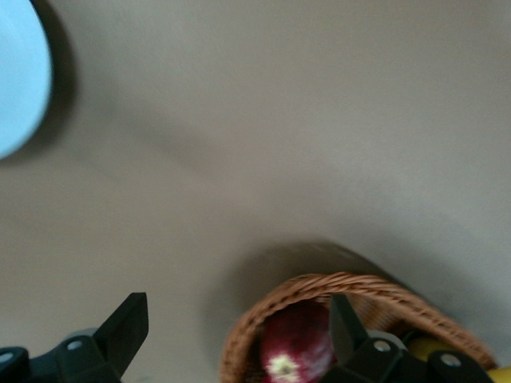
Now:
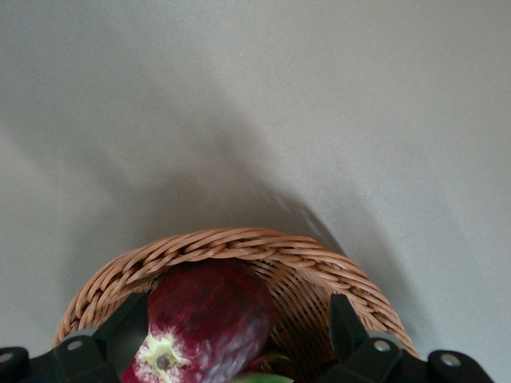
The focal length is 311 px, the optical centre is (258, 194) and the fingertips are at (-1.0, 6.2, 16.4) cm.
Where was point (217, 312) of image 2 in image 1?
[304, 335]
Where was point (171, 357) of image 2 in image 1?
[288, 367]
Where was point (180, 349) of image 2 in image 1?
[291, 360]
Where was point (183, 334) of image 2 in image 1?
[290, 352]
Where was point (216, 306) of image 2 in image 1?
[302, 331]
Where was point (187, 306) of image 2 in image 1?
[286, 335]
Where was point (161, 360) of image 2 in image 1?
[284, 369]
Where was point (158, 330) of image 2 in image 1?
[275, 354]
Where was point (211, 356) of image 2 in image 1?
[309, 359]
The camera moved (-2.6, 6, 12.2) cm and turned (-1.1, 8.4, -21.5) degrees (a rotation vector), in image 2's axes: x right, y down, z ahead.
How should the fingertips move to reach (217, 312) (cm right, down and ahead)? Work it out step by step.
Match in image 1: (304, 335)
Lens distortion: small
With the camera's turn undone = (304, 335) rotated by (1.1, -8.4, 21.5) degrees = (206, 327)
Parallax in y = 327 − 312 = 15 px
Pixels from centre = 327 − 194 = 133 px
Depth = (focal length × move down − pixels from centre × move ahead) / parallax = (311 × 6 − 133 × 12.2) / 15 = (1866 − 1622.6) / 15 = 243.4 / 15 = 16.2 cm
Right of the camera = (x − centre x) × depth / focal length = (217 − 258) × 16.2 / 311 = -2.1 cm
Down from the camera = (y − centre y) × depth / focal length = (312 − 194) × 16.2 / 311 = 6.1 cm
Offset = (right, down, depth) − fingertips = (-2.1, 6.1, 16.2) − (-1.0, 6.2, 16.4) = (-1.1, -0.1, -0.2) cm
Between the fingers? yes
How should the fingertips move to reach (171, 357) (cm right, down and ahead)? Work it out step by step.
Match in image 1: (288, 367)
Lens distortion: small
With the camera's turn undone = (288, 367) rotated by (1.1, -8.4, 21.5) degrees = (179, 352)
Parallax in x = 179 − 171 = 8 px, too small to triangulate
Depth ≈ 17.0 cm
Right of the camera = (x − centre x) × depth / focal length = (171 − 258) × 17.0 / 311 = -4.8 cm
Down from the camera = (y − centre y) × depth / focal length = (357 − 194) × 17.0 / 311 = 8.9 cm
Offset = (right, down, depth) − fingertips = (-4.8, 8.9, 17.0) − (-1.0, 6.2, 16.4) = (-3.8, 2.7, 0.6) cm
Between the fingers? no
